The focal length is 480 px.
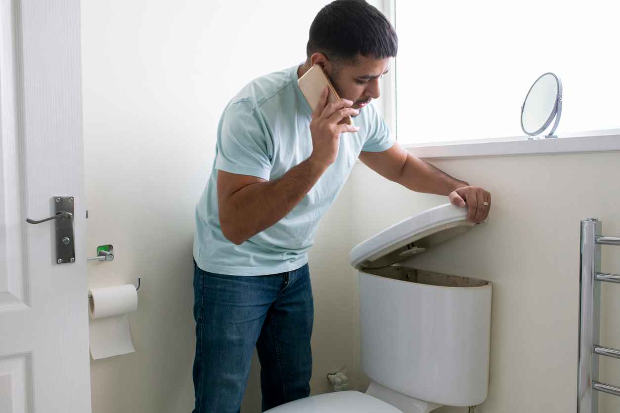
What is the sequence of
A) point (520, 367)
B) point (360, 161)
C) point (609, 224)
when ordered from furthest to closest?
1. point (360, 161)
2. point (520, 367)
3. point (609, 224)

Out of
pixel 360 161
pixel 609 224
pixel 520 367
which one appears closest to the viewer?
pixel 609 224

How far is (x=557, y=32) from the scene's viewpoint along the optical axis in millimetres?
1234

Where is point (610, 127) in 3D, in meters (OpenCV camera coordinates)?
(0.71, -0.19, 1.13)

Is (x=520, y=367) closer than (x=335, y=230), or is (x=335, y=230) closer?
(x=520, y=367)

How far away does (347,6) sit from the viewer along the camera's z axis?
1062 millimetres

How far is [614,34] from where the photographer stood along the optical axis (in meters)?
1.13

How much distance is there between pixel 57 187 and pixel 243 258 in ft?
1.45

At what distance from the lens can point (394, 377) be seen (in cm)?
127

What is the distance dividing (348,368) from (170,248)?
2.77 ft

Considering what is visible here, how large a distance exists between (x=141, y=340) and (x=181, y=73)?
2.46ft

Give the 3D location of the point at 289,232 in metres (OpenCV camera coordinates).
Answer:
(-0.05, 0.07, 1.21)

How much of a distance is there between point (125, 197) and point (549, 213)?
3.45 ft

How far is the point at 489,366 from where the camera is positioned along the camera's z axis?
1.27 metres

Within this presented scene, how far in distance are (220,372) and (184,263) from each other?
0.36 m

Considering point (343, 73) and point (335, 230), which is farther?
point (335, 230)

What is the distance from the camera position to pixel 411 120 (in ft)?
5.56

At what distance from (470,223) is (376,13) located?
0.54m

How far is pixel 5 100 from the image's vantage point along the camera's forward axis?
1.00 meters

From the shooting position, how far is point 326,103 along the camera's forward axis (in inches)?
41.5

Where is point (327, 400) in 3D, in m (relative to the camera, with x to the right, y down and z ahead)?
(0.04, 0.47, 1.16)

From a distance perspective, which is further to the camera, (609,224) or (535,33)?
(535,33)

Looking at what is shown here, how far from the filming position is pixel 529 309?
46.2 inches
